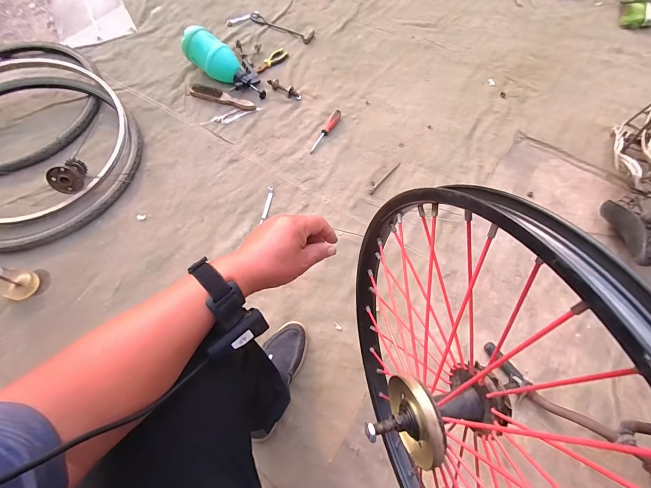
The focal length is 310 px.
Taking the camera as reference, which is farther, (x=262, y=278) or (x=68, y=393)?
(x=262, y=278)

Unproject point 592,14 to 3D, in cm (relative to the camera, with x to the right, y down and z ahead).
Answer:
(117.5, -101.2, 138.0)

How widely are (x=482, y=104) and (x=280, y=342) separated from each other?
1.10 m

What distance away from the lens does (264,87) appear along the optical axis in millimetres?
1133

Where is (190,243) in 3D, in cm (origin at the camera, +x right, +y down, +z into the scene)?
(-39.1, -0.2, 91.0)

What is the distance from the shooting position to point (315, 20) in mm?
1304

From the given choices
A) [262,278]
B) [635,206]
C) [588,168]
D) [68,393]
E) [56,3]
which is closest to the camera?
[68,393]

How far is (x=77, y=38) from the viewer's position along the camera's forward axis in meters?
1.14

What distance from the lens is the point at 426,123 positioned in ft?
3.66

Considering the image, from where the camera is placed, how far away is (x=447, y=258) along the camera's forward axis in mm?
923

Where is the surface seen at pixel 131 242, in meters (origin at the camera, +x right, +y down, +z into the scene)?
(-0.563, -0.005, 0.910)

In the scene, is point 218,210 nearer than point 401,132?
Yes

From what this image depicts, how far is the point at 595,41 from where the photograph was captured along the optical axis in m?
1.31

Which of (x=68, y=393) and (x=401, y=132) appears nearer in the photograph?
(x=68, y=393)

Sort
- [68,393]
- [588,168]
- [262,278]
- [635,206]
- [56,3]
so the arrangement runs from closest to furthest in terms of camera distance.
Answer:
[68,393]
[262,278]
[635,206]
[588,168]
[56,3]

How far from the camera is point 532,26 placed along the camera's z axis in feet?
4.39

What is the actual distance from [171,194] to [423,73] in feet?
3.33

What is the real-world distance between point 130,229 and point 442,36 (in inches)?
53.91

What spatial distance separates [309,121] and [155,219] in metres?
0.60

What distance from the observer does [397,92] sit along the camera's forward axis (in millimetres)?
1165

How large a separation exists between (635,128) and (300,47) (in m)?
1.23

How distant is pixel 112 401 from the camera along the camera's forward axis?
259mm

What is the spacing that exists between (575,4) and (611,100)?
0.56 metres
